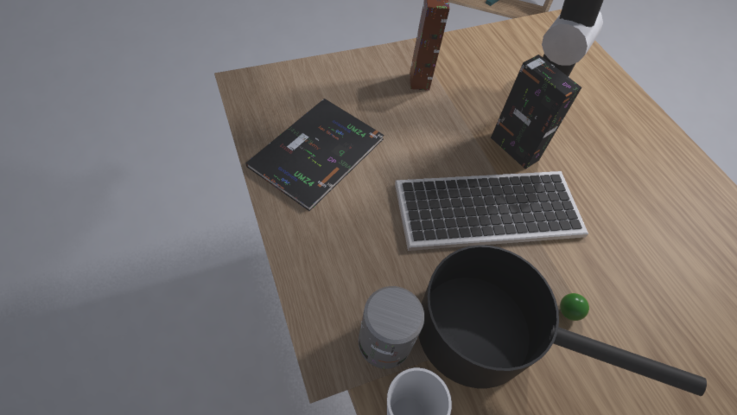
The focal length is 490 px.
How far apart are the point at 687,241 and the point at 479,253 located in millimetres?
405

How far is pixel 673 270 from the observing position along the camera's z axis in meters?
0.789

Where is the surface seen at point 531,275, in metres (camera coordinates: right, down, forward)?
(0.223, 0.093, 0.669)

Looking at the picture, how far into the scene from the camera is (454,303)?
0.719 meters

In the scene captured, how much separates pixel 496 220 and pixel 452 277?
0.130 metres

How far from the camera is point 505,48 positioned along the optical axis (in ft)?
3.508

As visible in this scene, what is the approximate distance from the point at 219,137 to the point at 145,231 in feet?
1.579

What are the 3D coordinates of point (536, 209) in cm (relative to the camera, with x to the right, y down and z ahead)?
(27.8, 0.3, 81.1)

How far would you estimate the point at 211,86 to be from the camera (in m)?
2.131

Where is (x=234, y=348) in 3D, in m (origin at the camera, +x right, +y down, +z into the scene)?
(-0.414, 0.436, 1.516)

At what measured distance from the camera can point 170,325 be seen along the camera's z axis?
1539 mm

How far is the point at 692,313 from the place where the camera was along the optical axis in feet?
2.456

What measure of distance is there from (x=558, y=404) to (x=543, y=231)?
0.865 ft

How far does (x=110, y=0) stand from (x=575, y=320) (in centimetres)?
259.0

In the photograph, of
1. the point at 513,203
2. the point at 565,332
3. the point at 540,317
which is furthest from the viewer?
the point at 513,203

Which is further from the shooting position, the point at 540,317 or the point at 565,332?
the point at 540,317

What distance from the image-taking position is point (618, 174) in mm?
894

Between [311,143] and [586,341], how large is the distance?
52.6 centimetres

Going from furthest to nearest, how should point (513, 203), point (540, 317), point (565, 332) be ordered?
1. point (513, 203)
2. point (540, 317)
3. point (565, 332)

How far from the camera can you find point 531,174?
0.857m

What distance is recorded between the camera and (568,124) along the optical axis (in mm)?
954
